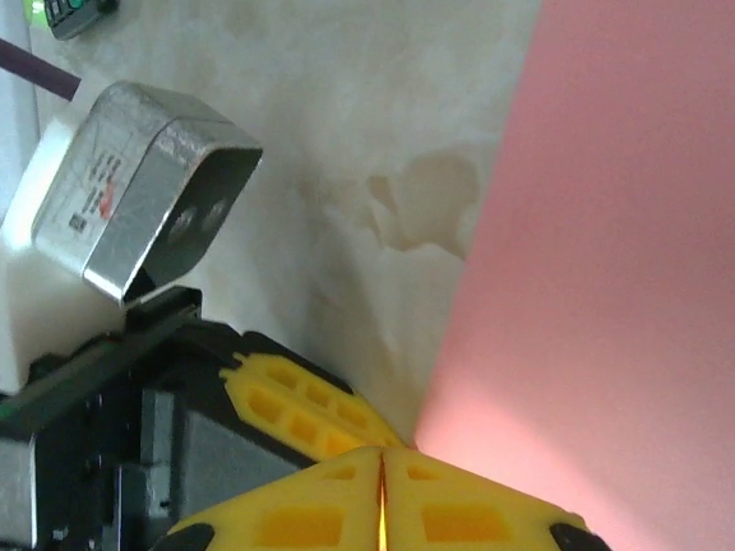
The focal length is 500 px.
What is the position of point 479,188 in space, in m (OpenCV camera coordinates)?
(0.027, -0.021, 0.119)

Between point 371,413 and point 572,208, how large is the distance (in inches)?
3.43

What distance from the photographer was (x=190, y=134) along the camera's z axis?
100 millimetres

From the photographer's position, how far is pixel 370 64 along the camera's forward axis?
0.141 m

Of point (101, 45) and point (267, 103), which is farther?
point (101, 45)

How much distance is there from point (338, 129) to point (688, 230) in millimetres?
102

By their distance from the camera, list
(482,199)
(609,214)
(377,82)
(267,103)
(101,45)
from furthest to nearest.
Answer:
(101,45) → (267,103) → (377,82) → (482,199) → (609,214)

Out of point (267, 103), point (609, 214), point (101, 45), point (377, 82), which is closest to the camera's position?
point (609, 214)

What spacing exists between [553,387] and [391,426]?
0.059 metres

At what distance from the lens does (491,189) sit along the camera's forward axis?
0.116 metres

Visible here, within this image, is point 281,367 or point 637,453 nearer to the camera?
point 637,453

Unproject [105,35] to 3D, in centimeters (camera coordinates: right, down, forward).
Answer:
(-16.1, -14.8, 31.2)

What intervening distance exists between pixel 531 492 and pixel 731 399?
0.051 m

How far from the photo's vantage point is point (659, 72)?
0.285ft

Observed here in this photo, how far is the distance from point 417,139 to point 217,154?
0.052 meters

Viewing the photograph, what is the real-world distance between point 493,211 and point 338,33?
0.076 metres

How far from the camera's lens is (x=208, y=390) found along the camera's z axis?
127 millimetres

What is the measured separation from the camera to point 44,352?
123mm

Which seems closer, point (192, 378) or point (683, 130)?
point (683, 130)

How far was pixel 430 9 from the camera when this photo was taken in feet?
0.404

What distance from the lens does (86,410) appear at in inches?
4.21

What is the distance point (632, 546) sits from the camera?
100 mm

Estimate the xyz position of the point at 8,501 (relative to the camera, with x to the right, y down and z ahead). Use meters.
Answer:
(-0.069, 0.043, 0.096)
